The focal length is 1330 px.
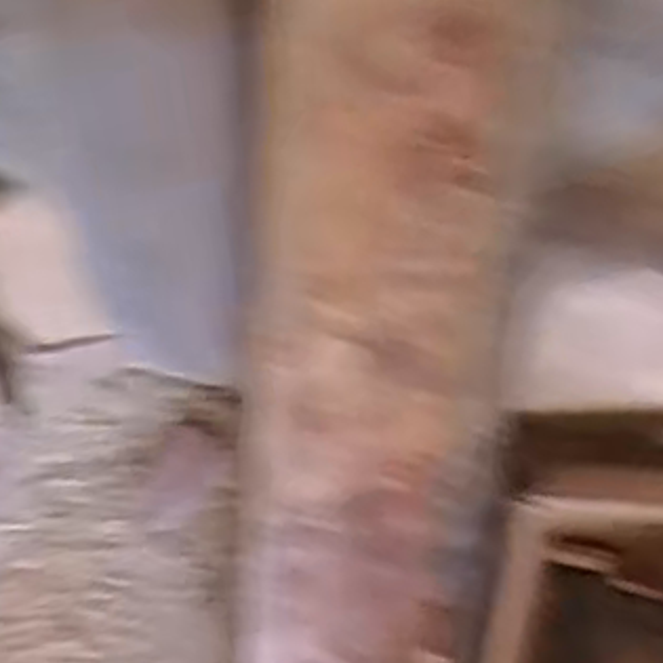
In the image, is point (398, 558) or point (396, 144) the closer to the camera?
point (396, 144)

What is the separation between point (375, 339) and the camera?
2.631 ft

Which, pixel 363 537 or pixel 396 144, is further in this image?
pixel 363 537

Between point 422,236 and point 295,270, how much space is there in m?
0.080

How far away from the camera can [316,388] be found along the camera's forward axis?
0.832m

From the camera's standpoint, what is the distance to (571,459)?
1570 millimetres

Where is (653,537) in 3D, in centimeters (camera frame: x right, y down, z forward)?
(31.5, 20.1, 132.3)

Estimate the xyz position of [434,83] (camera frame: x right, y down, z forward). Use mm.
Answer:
(53, -128, 681)

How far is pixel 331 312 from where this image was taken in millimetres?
792

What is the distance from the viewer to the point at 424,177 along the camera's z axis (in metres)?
0.722

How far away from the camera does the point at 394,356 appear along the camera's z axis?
812 mm

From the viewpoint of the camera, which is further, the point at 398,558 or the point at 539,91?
the point at 398,558

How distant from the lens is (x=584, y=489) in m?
1.563

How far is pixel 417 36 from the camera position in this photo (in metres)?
0.664

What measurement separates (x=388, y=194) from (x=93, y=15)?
0.297 meters

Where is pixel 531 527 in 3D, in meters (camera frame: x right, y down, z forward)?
(0.207, 0.201, 1.395)

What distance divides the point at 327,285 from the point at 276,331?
49 mm

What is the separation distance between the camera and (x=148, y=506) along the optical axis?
1529mm

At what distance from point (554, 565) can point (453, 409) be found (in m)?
0.624

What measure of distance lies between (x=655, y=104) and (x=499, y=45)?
0.409m
